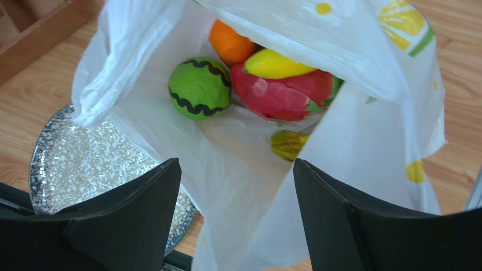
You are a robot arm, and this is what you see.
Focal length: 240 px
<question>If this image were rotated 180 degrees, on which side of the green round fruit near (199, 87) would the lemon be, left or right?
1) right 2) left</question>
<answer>2</answer>
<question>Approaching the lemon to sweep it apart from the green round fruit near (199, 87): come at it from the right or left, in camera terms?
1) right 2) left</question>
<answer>2</answer>
